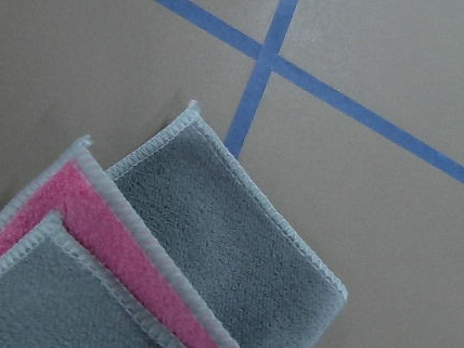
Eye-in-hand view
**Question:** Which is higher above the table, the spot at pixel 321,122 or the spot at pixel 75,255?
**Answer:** the spot at pixel 75,255

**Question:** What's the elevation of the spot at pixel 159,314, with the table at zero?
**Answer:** ~1.2 inches

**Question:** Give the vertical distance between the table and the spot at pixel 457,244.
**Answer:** ~0.0 inches

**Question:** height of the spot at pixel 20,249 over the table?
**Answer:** ~0.7 inches

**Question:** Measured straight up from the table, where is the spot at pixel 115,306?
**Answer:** ~0.9 inches

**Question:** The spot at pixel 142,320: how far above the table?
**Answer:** ~1.0 inches

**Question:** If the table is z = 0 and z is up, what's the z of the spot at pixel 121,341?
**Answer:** ~0.9 inches

